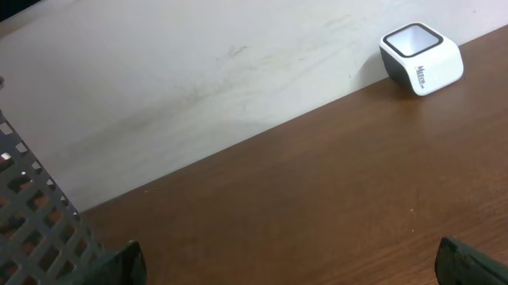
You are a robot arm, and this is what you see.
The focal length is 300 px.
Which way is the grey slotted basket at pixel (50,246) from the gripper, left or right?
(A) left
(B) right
A

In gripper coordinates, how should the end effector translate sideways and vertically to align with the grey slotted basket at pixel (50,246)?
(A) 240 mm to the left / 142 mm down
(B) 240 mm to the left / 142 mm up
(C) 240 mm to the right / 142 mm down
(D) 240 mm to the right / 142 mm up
A

